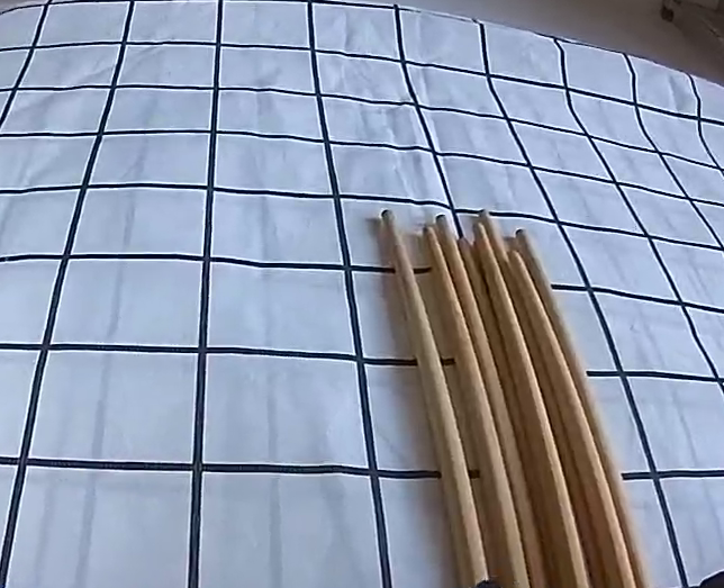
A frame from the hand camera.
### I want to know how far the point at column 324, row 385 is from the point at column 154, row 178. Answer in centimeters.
Approx. 11.0 cm

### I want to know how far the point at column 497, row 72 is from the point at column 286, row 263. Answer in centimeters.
Approx. 19.6 cm

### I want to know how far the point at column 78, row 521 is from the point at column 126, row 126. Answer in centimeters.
Approx. 17.7 cm

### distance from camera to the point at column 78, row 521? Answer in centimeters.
Approx. 15.1 cm

